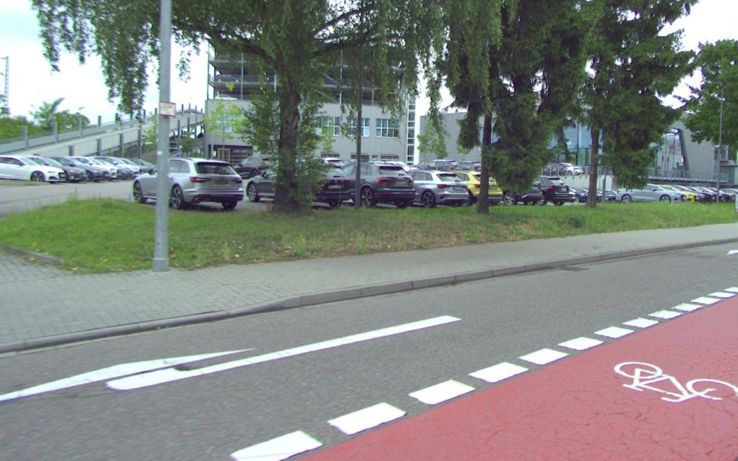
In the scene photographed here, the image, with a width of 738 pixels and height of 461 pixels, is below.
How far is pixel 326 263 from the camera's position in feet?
30.4

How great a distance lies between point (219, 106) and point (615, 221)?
23715 millimetres

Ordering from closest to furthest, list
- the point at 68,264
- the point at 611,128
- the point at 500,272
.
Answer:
the point at 68,264, the point at 500,272, the point at 611,128

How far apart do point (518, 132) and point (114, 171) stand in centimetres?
3098

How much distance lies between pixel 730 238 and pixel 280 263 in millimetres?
15738

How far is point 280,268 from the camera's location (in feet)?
28.2

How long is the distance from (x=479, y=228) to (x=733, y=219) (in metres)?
17.9

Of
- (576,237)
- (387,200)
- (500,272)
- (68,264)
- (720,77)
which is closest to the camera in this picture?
(68,264)

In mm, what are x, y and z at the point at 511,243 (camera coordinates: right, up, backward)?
(3408, -284, -13023)

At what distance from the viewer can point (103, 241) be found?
9438 mm

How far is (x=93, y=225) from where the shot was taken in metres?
10.6

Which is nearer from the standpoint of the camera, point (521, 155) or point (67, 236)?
point (67, 236)

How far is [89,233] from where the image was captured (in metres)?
10.0

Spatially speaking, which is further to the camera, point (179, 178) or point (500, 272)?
point (179, 178)

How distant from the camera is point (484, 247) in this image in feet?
39.5

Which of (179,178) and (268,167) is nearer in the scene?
(268,167)

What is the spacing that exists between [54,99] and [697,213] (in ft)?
242

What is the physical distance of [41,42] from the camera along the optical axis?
433 inches

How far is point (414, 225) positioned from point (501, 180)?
3.26m

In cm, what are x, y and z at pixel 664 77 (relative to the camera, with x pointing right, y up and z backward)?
(1068, 531, -1928)

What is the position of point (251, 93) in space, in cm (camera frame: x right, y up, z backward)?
(-297, 334, -1353)

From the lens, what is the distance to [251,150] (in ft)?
44.7

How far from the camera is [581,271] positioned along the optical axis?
10202 millimetres
